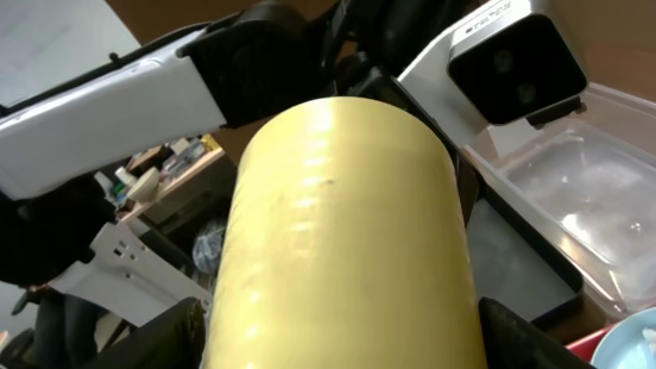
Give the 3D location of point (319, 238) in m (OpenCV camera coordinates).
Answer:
(-0.002, 0.011, 0.083)

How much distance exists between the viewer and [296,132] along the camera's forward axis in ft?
0.330

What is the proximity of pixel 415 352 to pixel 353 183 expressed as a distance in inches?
1.47

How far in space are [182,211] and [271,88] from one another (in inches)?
87.18

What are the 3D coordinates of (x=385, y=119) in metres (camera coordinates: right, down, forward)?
(0.015, -0.017, 0.102)

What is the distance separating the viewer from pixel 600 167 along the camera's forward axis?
52.7 centimetres

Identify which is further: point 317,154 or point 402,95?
point 402,95

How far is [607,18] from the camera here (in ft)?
2.198

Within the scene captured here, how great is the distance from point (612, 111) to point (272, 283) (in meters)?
0.585

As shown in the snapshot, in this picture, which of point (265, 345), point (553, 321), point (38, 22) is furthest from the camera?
point (38, 22)

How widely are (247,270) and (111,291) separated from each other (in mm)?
329

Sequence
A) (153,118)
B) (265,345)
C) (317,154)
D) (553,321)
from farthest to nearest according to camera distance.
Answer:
(553,321), (153,118), (317,154), (265,345)

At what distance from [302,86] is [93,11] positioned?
3.433m

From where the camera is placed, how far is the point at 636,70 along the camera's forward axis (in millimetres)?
624

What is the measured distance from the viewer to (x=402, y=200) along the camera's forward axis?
8.9 centimetres

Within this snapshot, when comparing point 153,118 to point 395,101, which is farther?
point 153,118

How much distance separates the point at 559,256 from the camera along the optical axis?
43.3 centimetres

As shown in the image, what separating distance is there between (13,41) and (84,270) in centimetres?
350.1

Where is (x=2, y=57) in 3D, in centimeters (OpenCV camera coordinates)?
(-242.4, -94.6, 289.6)

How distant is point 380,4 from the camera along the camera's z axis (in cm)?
21.9

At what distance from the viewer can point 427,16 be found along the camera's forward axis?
0.215m

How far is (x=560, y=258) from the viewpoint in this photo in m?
0.436

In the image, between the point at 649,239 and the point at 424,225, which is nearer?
the point at 424,225
